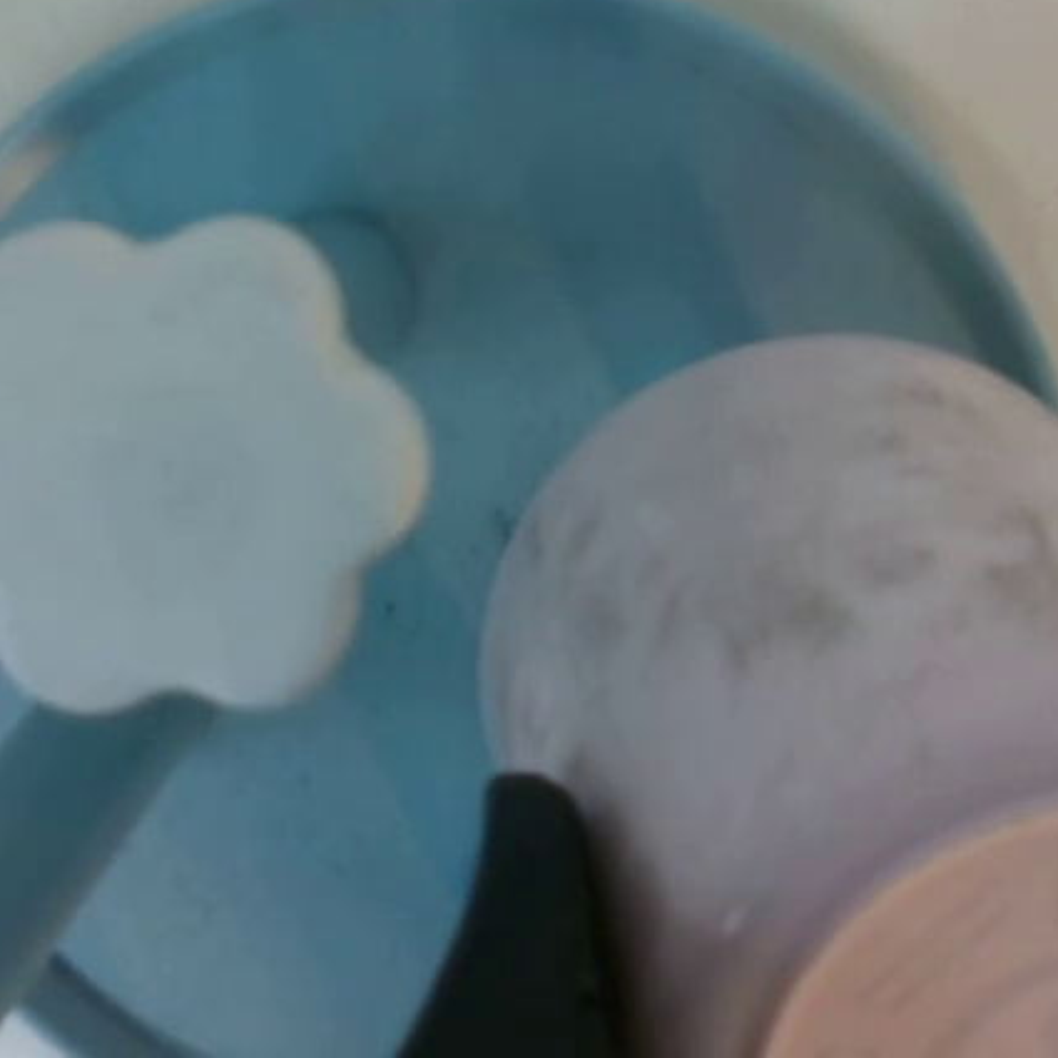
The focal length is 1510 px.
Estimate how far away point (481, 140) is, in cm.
23.0
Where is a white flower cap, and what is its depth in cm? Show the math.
Position in the image: (160, 461)
Opposite edges: (151, 242), (164, 695)
Size in pixels = √((164 − 151)² + (695 − 242)²) = 453 px
True size ≈ 2.8 cm
Depth = focal length × true size ÷ size in pixels = 1510 × 2.8 ÷ 453 = 9.3 cm
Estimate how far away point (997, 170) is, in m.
0.23
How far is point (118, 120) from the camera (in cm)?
23.3
